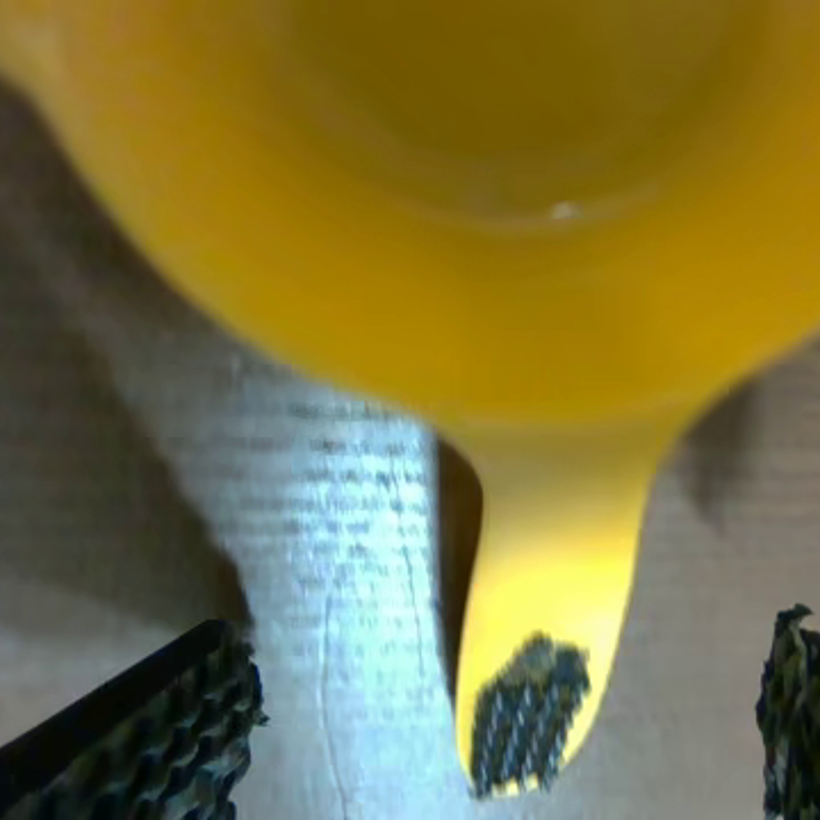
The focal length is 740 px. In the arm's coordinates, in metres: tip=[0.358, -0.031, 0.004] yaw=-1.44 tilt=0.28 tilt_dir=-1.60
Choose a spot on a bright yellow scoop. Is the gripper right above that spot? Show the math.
Bright yellow scoop: at (527, 206)
Spot straight below the gripper: (497, 639)
Offset right in the picture ≈ 0.003 m
Offset up in the picture ≈ 0.057 m
Picture right, in the arm's axes = (cos(yaw), sin(yaw)) = (cos(-1.44), sin(-1.44)) = (0.130, -0.991)
Picture up, in the arm's axes = (-sin(yaw), cos(yaw)) = (0.991, 0.130)
Move = offset right × picture right + offset up × picture up = 0.003 × (0.130, -0.991) + 0.057 × (0.991, 0.130) = (0.057, 0.004) m
Target = tip + move = (0.358, -0.031) + (0.057, 0.004) = (0.415, -0.027) m
Distance to move = √(0.057² + 0.004²) = 0.057 m
Lined up (within 0.02 m)? 0.057 ≥ 0.02, so no
